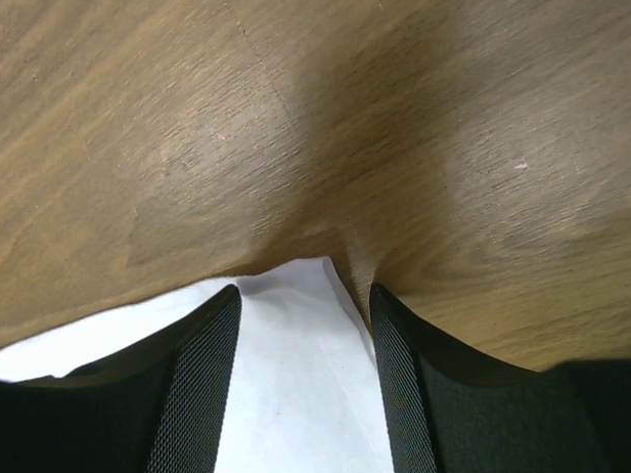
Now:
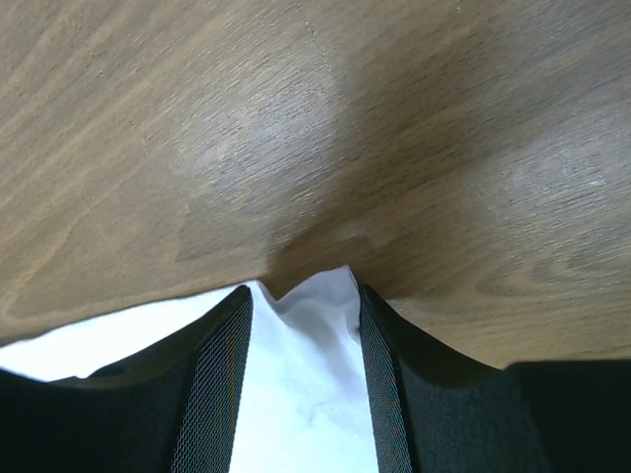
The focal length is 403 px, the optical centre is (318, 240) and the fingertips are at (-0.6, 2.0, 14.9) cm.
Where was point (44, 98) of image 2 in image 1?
out of view
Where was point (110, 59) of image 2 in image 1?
[43, 64]
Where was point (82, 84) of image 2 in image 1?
[15, 90]
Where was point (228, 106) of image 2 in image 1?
[168, 108]
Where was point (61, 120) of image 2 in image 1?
out of view
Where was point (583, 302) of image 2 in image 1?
[519, 280]
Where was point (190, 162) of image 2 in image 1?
[134, 165]
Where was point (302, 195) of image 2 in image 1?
[247, 192]
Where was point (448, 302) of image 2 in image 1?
[396, 289]
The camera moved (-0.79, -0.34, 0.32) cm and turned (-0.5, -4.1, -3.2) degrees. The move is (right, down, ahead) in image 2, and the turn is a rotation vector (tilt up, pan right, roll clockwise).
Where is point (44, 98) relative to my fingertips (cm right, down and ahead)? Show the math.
Match in image 1: out of view, so can't triangulate
Depth by eye ≈ 14.7 cm
Right of the camera ≈ -10.2 cm
Down from the camera ≈ -5.3 cm
Offset = (right, down, depth) − fingertips = (-10.2, -5.3, 14.7) − (-0.6, 2.0, 14.9) = (-9.6, -7.3, -0.2) cm
Would closing now pinch that exact spot? no
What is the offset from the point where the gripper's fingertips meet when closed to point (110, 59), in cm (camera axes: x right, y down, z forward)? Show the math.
Match in image 1: (43, 64)
Lens distortion: small
With the camera's turn undone = (43, 64) rotated by (0.5, 4.1, 3.2) degrees = (92, 54)
Shift in x = 92 − 110 = -18 px
Pixels from centre = 92 − 318 = -226 px
Depth = (focal length × move right − pixels from centre × move ahead) / shift = (403 × (-0.79) − (-226) × 0.32) / (-18) = (-318.37 − (-72.32)) / (-18) = -246.05 / (-18) = 13.7 cm
Right of the camera = (x − centre x) × depth / focal length = (110 − 318) × 13.7 / 403 = -7.1 cm
Down from the camera = (y − centre y) × depth / focal length = (59 − 240) × 13.7 / 403 = -6.2 cm
Offset = (right, down, depth) − fingertips = (-7.1, -6.2, 13.7) − (-0.6, 2.0, 14.9) = (-6.5, -8.2, -1.2) cm
Would closing now pinch that exact spot? no
